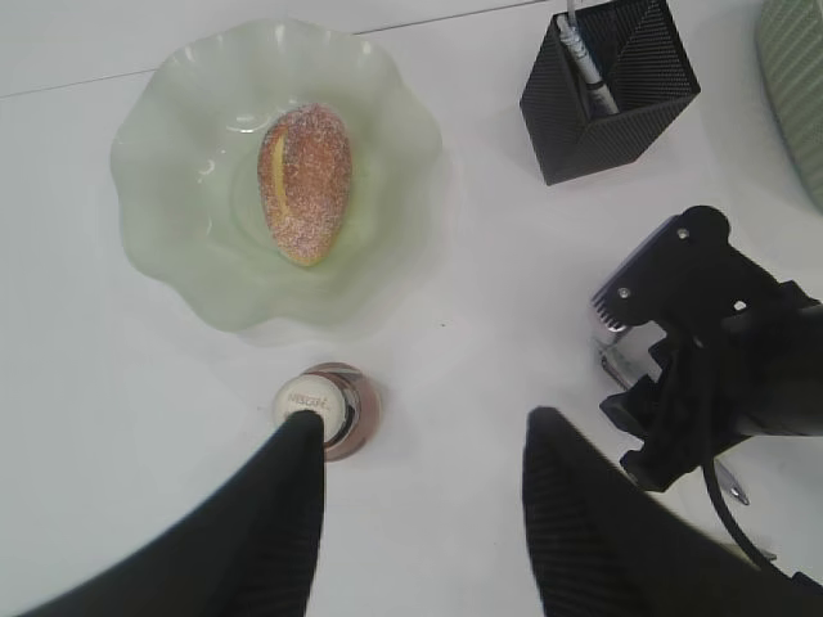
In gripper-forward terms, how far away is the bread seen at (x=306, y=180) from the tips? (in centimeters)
30.7 centimeters
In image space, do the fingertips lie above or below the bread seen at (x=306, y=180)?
Below
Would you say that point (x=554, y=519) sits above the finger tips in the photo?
No
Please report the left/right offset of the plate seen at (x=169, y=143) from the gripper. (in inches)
6.9 inches to the left
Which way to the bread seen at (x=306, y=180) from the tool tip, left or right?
Left
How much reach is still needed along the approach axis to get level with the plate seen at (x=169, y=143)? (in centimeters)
35.3 centimeters
